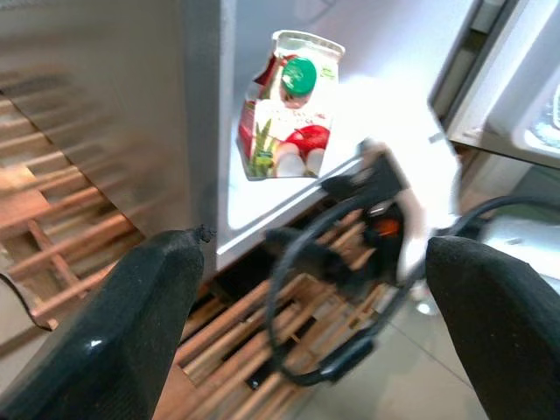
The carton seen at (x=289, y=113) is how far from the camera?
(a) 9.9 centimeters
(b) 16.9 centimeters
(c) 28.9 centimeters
(c) 28.9 centimeters
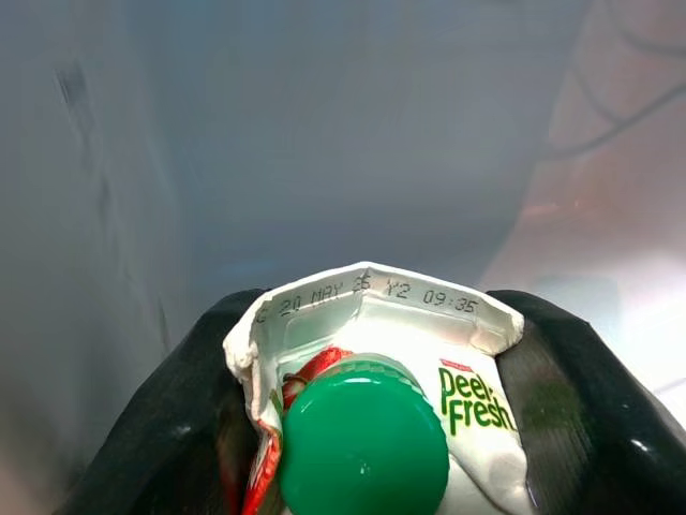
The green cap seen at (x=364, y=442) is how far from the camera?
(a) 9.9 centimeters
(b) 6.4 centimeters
(b) 6.4 centimeters
